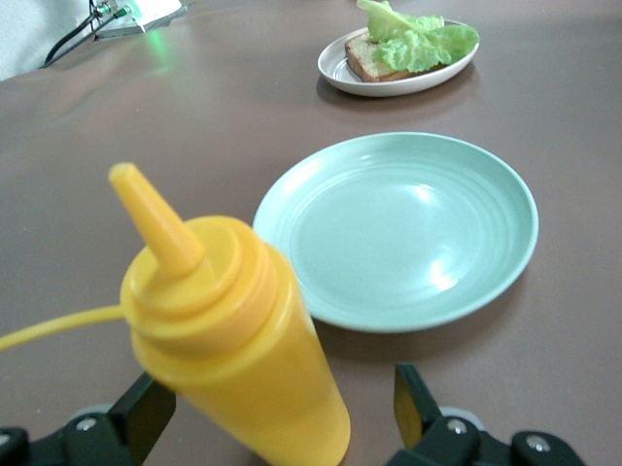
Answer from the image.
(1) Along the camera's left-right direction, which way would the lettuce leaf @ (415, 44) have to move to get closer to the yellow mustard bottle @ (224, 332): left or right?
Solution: left
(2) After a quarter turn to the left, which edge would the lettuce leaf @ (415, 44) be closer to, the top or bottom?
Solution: top
